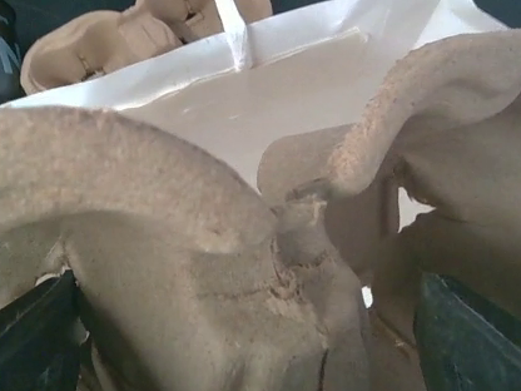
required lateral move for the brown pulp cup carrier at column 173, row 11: Left
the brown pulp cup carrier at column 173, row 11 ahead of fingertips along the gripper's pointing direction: 15.3 inches
